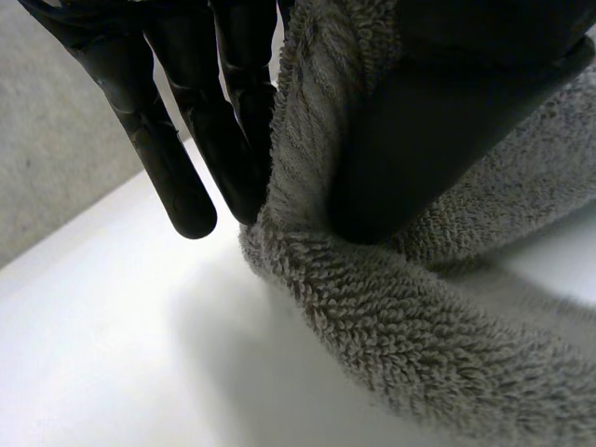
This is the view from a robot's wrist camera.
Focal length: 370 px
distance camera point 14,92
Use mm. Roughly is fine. 505 mm
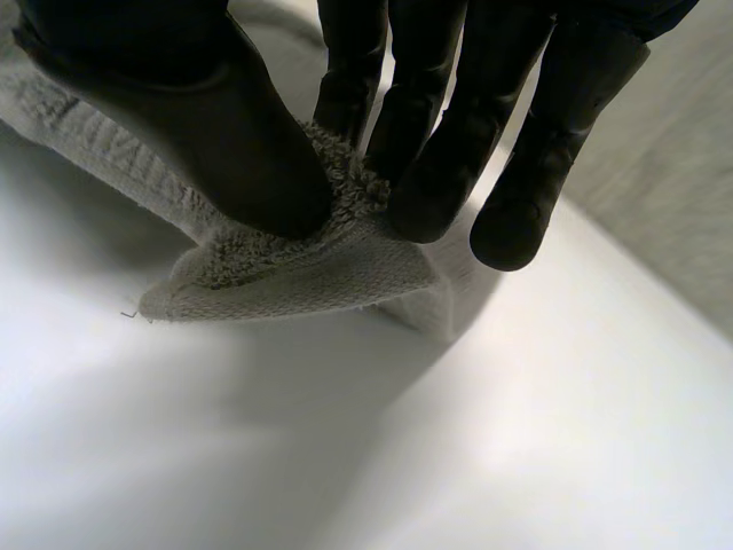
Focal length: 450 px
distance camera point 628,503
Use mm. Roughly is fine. 274 mm
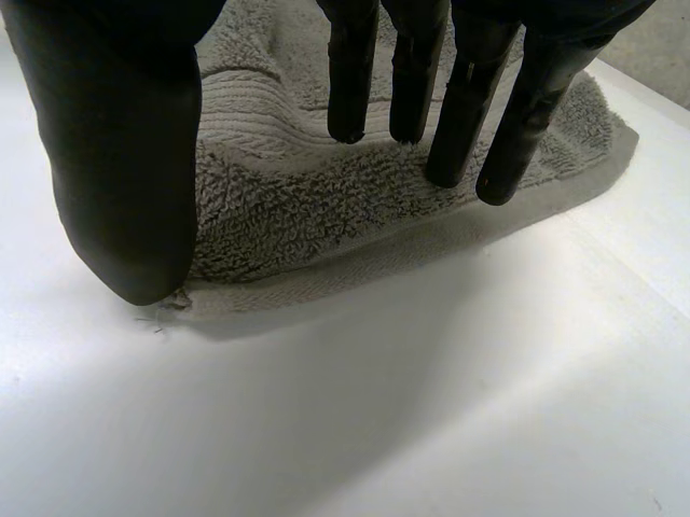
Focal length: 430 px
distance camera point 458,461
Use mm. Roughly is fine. 149 mm
